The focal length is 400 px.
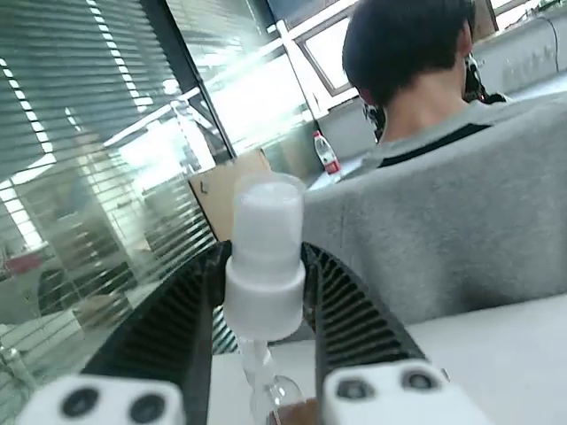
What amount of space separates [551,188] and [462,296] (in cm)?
16.5

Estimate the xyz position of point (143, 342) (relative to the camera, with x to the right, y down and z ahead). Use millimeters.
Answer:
(-35, 30, 93)

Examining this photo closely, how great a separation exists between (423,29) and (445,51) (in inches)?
1.72

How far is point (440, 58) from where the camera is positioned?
0.546 m

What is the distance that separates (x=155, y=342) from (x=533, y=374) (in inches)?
17.12

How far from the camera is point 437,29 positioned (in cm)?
52.9

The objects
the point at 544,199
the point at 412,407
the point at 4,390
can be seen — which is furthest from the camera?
the point at 4,390

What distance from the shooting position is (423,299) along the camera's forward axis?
0.517m

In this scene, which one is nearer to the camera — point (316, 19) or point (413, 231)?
point (413, 231)

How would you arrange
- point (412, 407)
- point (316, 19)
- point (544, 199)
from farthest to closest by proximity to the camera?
point (316, 19) > point (544, 199) > point (412, 407)

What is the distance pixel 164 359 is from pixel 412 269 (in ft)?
1.498

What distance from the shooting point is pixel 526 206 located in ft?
1.417

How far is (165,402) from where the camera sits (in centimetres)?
7.3

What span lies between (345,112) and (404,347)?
8.285 feet

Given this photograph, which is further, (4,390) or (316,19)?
(316,19)

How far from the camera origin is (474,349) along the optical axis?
474mm

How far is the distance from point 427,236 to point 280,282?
0.397m

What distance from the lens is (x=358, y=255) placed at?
53.1cm

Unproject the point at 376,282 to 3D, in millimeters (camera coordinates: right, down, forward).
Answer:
(111, 93, 528)

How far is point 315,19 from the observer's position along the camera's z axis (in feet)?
7.838

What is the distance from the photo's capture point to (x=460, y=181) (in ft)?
1.469

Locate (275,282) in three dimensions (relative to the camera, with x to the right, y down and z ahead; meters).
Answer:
(-0.005, 0.022, 0.125)
